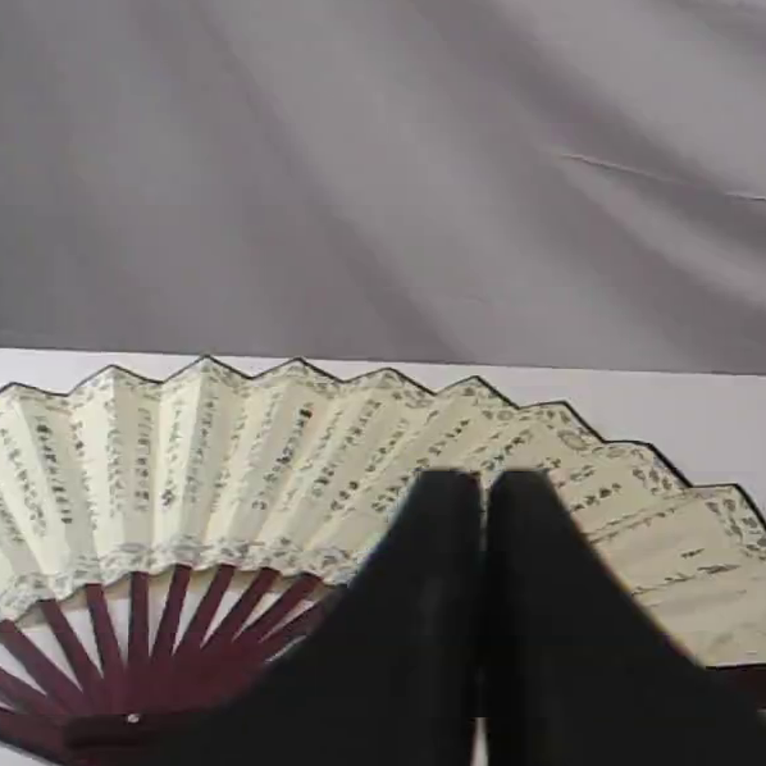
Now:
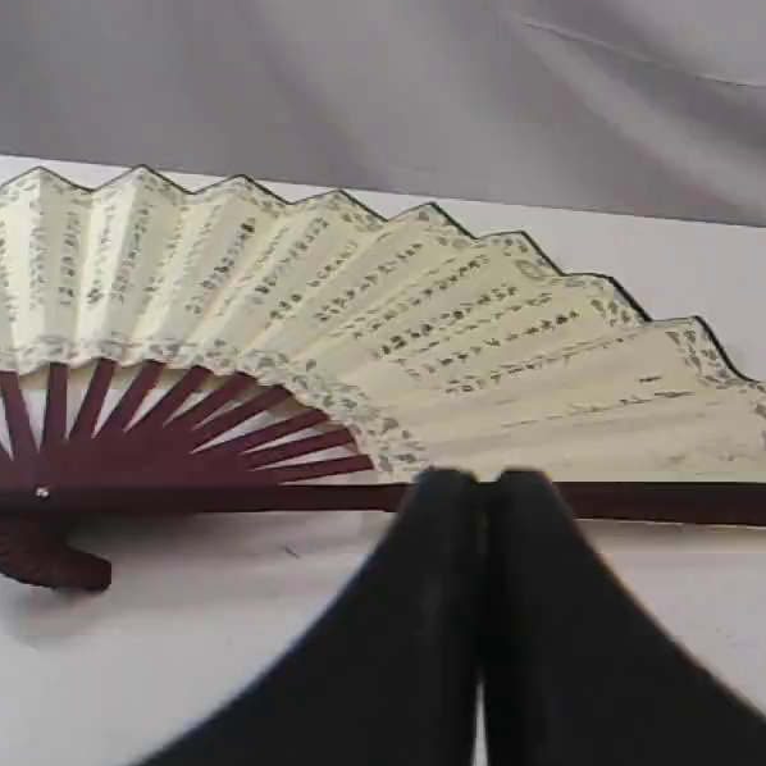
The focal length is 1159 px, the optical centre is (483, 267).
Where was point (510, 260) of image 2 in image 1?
[553, 433]
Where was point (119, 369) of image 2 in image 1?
[195, 575]
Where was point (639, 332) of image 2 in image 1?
[680, 503]
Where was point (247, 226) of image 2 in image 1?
[305, 411]
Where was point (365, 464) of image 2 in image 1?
hidden
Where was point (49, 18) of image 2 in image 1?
[108, 181]
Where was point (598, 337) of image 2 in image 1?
[642, 510]
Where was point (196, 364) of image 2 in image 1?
[265, 565]
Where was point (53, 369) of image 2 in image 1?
[134, 579]
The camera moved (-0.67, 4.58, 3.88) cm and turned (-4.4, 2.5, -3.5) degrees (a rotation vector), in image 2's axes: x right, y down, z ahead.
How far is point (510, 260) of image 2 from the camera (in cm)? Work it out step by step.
Same point in image 1: (553, 433)
Lens distortion: small
With the camera's turn undone = (553, 433) rotated by (4.4, -2.5, 3.5) degrees = (495, 345)
Parallax in y = 345 - 260 = 85 px
Pixels from centre = 345 - 267 = 78 px
Depth = (focal length × move down - pixels from centre × move ahead) / parallax = (1159 × 4.58 - 78 × 3.88) / 85 = (5308.22 - 302.64) / 85 = 5005.58 / 85 = 58.9 cm
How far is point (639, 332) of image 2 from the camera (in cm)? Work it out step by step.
Same point in image 1: (680, 503)
Lens distortion: small
With the camera's turn undone = (680, 503) rotated by (4.4, -2.5, 3.5) degrees = (614, 420)
Parallax in y = 420 - 332 = 88 px
Pixels from centre = 420 - 267 = 153 px
Depth = (focal length × move down - pixels from centre × move ahead) / parallax = (1159 × 4.58 - 153 × 3.88) / 88 = (5308.22 - 593.64) / 88 = 4714.58 / 88 = 53.6 cm
